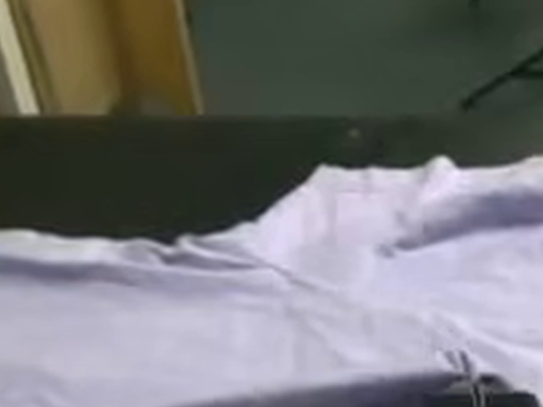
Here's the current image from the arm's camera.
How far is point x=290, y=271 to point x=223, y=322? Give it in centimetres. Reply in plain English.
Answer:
About 4.3 centimetres.
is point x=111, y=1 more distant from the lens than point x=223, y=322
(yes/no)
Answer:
Yes
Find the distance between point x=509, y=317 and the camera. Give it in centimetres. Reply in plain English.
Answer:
Somewhere near 36.5 centimetres.
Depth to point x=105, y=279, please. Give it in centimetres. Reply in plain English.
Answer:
44.3 centimetres.
